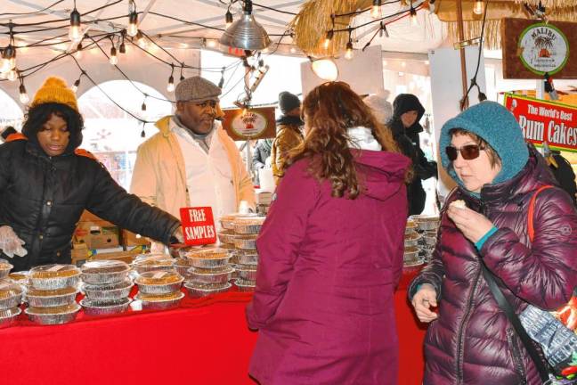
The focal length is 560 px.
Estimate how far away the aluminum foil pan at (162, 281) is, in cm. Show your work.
Edges: (135, 282), (182, 282)
Actual size ≈ 20.3 cm
Apparent size = 182 − 135 = 47 px
Depth = focal length × actual size / apparent size = 560 × 20.3 / 47 = 241.9 cm
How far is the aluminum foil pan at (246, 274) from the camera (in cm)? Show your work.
Edges: (235, 271), (256, 271)
Actual size ≈ 9.9 cm
Apparent size = 256 − 235 = 21 px
Depth = focal length × actual size / apparent size = 560 × 9.9 / 21 = 264.0 cm
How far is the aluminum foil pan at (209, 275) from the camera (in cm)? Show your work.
Edges: (185, 277), (231, 275)
Actual size ≈ 21.5 cm
Apparent size = √((231 − 185)² + (277 − 275)²) = 46 px
Depth = focal length × actual size / apparent size = 560 × 21.5 / 46 = 261.7 cm
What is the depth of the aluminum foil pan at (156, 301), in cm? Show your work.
Edges: (133, 301), (184, 298)
Actual size ≈ 21.7 cm
Apparent size = √((184 − 133)² + (301 − 298)²) = 51 px
Depth = focal length × actual size / apparent size = 560 × 21.7 / 51 = 238.3 cm
